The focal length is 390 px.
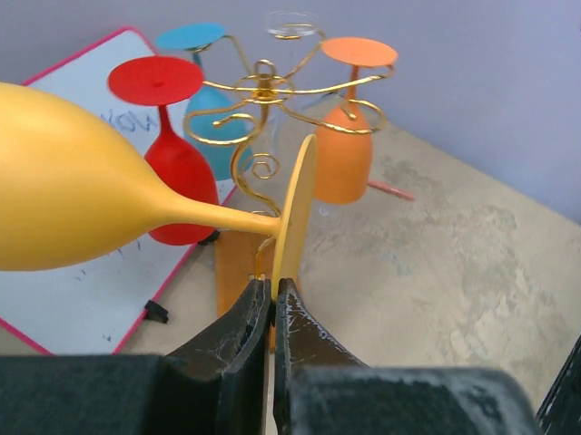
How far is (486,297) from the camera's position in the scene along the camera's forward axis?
1.960 feet

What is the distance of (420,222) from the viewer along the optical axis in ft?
2.316

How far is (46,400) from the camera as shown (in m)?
0.031

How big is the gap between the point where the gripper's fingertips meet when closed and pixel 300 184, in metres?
0.040

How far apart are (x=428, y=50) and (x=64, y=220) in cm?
86.8

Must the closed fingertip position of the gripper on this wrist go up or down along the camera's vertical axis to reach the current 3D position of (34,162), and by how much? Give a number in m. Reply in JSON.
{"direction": "up", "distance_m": 0.045}

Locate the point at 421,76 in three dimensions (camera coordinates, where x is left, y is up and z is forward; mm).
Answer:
(-294, 316, 870)

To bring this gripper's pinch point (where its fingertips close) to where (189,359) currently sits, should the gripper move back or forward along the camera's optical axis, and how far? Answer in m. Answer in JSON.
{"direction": "back", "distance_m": 0.075}

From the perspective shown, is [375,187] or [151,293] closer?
[151,293]

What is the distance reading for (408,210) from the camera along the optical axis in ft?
2.378

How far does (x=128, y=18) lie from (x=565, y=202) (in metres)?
0.858

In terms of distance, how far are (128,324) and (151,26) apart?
458mm

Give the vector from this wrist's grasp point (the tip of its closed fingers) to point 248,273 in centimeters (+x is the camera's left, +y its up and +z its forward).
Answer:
(5.7, -5.6, 43.1)

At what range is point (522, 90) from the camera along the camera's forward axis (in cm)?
73.2

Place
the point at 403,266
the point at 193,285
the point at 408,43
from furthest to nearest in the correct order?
the point at 408,43 > the point at 403,266 > the point at 193,285

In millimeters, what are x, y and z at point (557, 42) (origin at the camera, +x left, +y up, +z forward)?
(-459, 301, 660)

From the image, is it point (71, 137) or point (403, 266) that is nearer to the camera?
point (71, 137)

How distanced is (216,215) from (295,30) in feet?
1.121

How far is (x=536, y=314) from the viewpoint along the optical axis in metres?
0.580

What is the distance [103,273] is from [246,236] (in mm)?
220

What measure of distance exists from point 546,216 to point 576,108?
200 millimetres

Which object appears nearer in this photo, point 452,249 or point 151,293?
point 151,293

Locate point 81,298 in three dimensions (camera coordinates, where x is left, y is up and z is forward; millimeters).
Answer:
(248, -96, 460)

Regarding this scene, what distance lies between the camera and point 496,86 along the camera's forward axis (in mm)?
764

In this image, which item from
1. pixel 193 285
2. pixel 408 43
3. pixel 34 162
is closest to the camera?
pixel 34 162

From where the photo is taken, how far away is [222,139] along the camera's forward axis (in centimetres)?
46.1

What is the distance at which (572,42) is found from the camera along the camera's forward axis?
644mm
